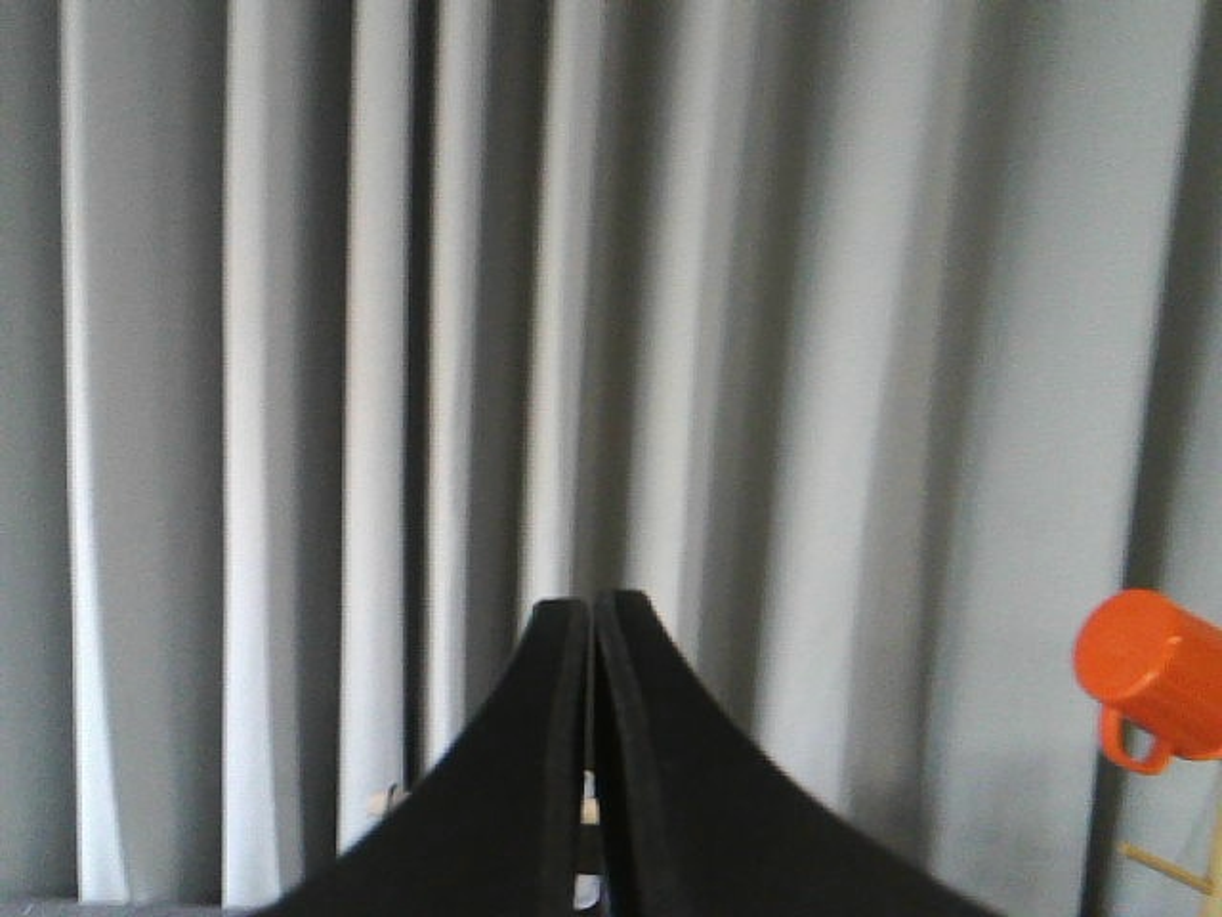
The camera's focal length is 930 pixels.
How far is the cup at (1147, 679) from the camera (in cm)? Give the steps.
Real span ≈ 9.8 cm
Edges: (1147, 591), (1147, 772)
Span in the image = 772 − 591 = 181 px
Distance from the camera = focal length × real span / span in the image = 930 × 9.8 / 181 = 50.4 cm
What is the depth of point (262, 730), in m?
0.666
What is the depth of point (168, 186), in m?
0.638
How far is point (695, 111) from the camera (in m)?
0.599
